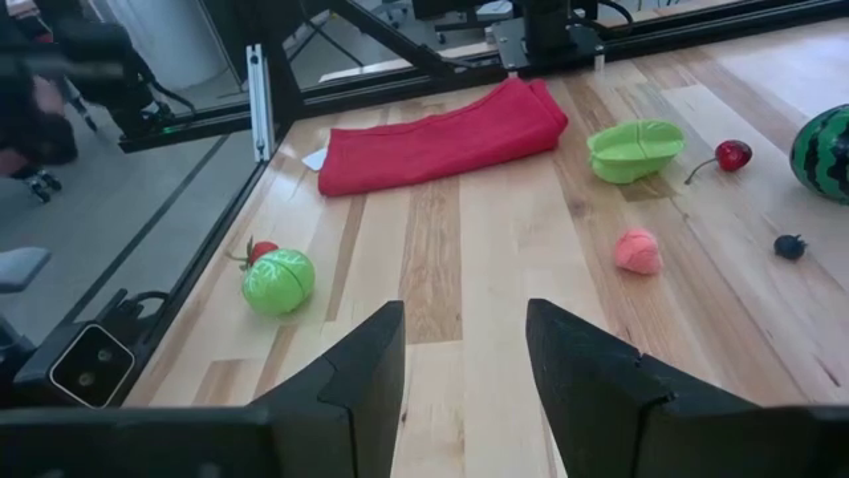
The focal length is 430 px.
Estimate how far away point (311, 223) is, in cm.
40.2
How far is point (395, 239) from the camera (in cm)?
35.9
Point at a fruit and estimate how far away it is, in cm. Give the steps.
Location: (820, 145)
Endpoints: (819, 114), (819, 194)
Span in the image = 194 - 114 = 80 px
Physical span ≈ 5.2 cm
Depth = focal length * physical span / span in the image = 430 * 5.2 / 80 = 27.9 cm
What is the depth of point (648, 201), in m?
0.332
